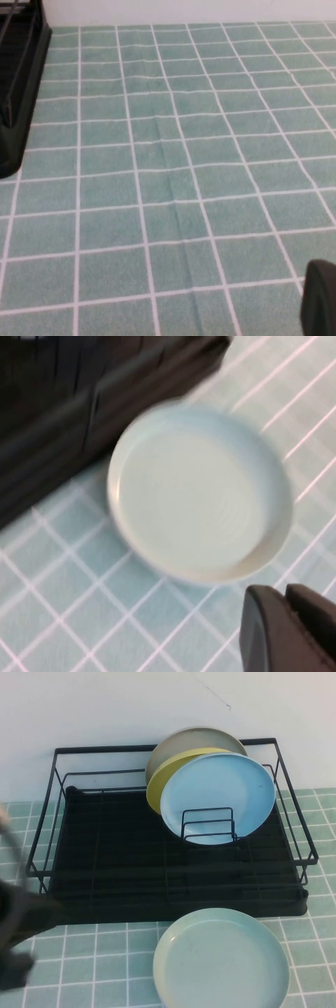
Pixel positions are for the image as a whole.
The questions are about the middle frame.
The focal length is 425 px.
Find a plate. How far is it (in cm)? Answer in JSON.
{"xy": [201, 493], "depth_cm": 43.7}
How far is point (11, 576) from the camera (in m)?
0.388
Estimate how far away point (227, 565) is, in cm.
40.6
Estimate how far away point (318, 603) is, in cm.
10.0
